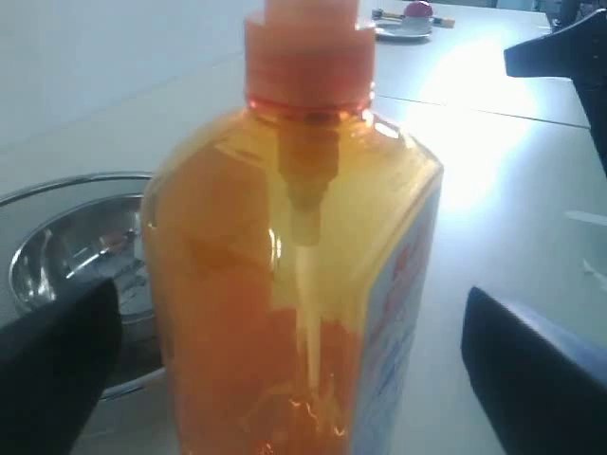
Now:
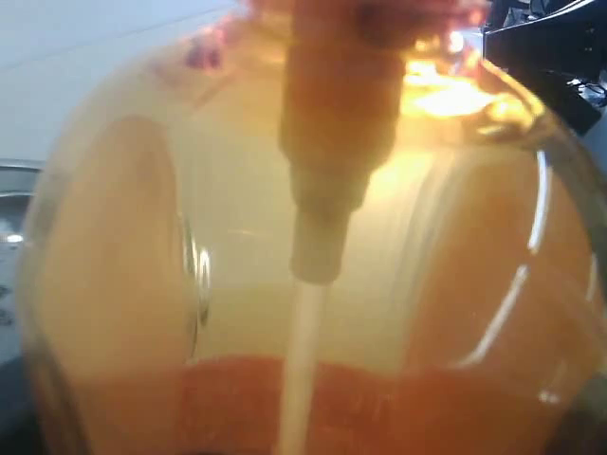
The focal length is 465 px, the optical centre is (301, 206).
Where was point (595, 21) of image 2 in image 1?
[598, 30]
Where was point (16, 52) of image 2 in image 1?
[127, 91]
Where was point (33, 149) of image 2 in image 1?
[145, 167]
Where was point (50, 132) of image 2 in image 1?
[157, 153]
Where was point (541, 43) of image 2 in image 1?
[553, 52]
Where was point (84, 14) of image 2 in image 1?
[178, 55]
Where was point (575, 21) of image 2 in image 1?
[581, 32]
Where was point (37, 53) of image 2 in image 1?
[143, 90]
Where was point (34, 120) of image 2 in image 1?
[144, 145]
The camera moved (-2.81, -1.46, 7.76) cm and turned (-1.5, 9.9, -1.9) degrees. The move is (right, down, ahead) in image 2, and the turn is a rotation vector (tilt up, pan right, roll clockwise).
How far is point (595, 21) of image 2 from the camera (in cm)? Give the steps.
Match in image 1: (598, 30)
Lens distortion: small
With the camera's turn undone = (598, 30) rotated by (1.5, -9.9, 1.9) degrees = (503, 40)
Shift in x = 503 - 595 = -92 px
Pixels from centre = 503 - 301 = 202 px
Depth = (focal length * move right - pixels from centre * move ahead) / shift = (465 * (-2.81) - 202 * 7.76) / (-92) = (-1306.65 - 1567.52) / (-92) = -2874.17 / (-92) = 31.2 cm
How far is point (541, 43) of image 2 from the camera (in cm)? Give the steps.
Match in image 1: (553, 52)
Lens distortion: small
With the camera's turn undone = (553, 52) rotated by (1.5, -9.9, 1.9) degrees = (463, 57)
Shift in x = 463 - 541 = -78 px
Pixels from centre = 463 - 301 = 162 px
Depth = (focal length * move right - pixels from centre * move ahead) / shift = (465 * (-2.81) - 162 * 7.76) / (-78) = (-1306.65 - 1257.12) / (-78) = -2563.77 / (-78) = 32.9 cm
